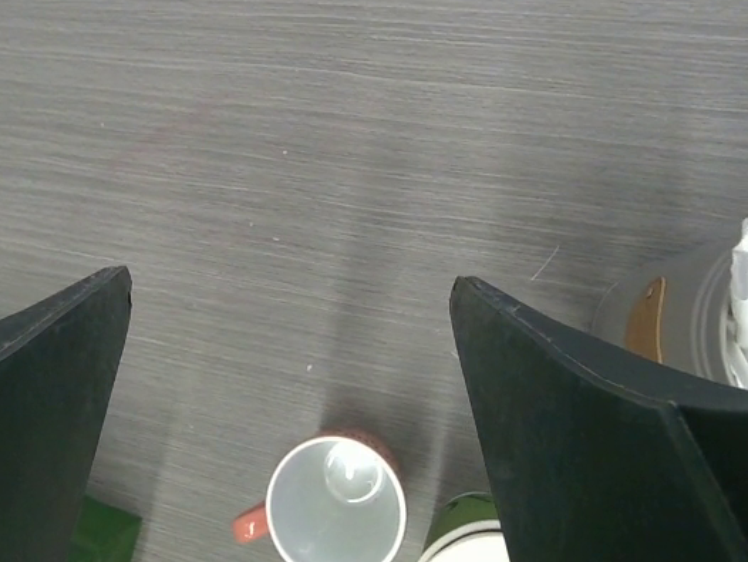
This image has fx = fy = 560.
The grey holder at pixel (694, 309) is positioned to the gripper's right.
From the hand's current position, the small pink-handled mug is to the right.
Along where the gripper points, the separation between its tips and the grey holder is 3.0 centimeters.
